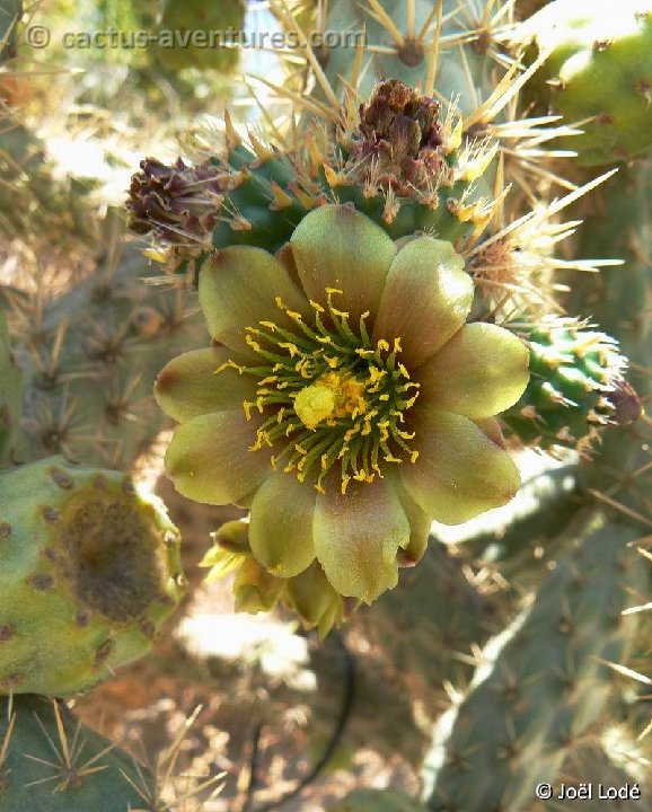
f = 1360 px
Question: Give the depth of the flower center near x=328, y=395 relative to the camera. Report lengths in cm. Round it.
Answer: About 16 cm from the camera.

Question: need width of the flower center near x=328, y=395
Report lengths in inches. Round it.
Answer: About 1 in.

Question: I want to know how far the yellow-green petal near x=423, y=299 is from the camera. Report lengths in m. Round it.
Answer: I'd say 0.16 m.

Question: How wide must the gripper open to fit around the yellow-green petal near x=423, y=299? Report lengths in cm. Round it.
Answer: About 1 cm, judging by the image.

